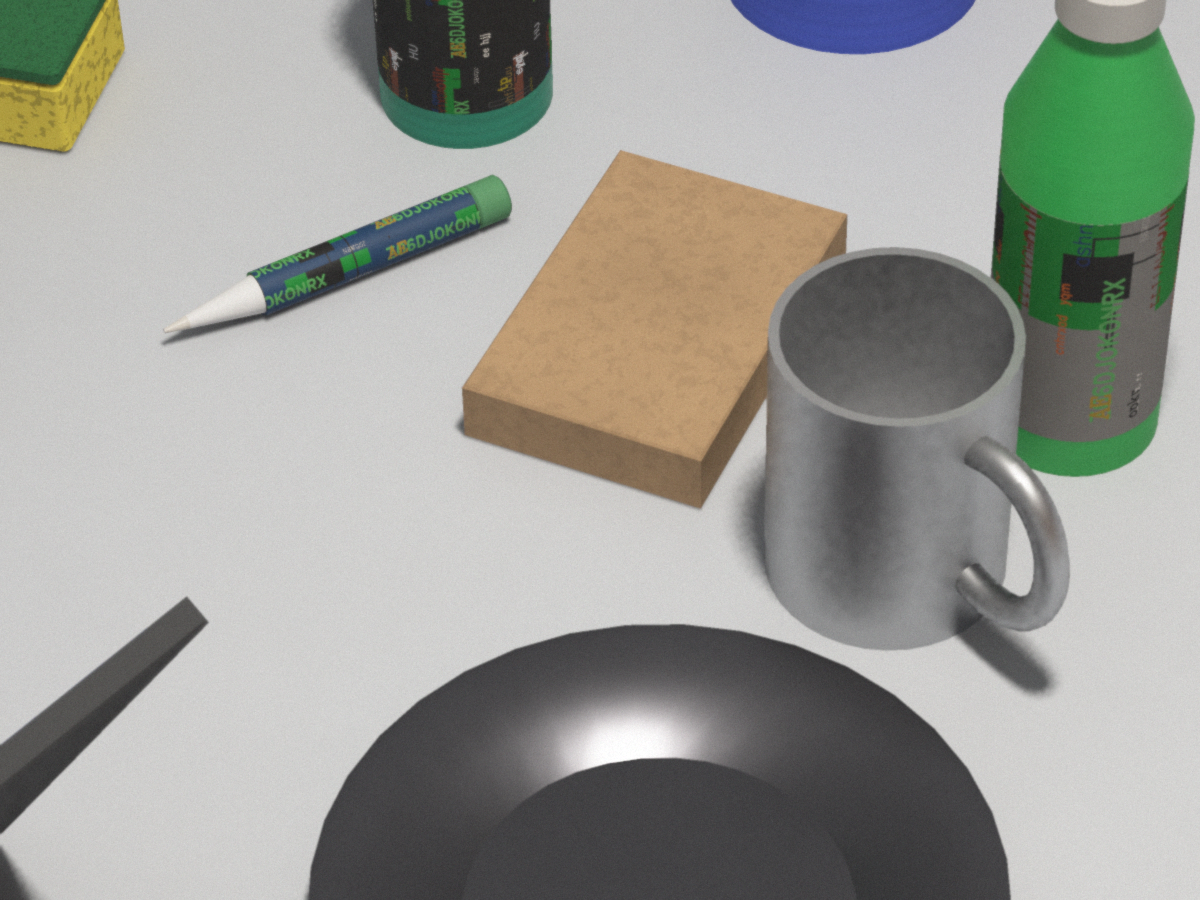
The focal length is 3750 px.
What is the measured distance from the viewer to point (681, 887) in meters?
1.01

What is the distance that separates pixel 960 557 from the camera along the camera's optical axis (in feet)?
3.45

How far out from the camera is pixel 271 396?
3.764ft

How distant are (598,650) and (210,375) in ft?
0.57

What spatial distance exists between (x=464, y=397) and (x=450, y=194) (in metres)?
0.09

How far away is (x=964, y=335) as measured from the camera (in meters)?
1.06

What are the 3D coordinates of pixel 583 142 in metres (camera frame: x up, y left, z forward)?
(0.100, 0.005, 1.226)

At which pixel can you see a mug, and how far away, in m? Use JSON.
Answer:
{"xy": [901, 488], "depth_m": 1.023}

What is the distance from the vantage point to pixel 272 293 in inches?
45.78

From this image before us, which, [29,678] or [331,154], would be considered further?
[331,154]

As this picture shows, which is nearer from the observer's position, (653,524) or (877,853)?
(877,853)

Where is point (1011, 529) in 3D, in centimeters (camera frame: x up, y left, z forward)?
(-2.3, -12.1, 110.3)

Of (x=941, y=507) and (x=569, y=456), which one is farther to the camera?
(x=569, y=456)

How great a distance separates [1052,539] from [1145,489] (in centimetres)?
11.2

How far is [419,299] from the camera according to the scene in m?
1.18

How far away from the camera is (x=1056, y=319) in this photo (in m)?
1.07

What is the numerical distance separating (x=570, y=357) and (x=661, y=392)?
31mm

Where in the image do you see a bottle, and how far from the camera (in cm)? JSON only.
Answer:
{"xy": [1093, 231], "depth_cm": 104.6}

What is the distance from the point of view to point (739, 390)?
3.656 feet
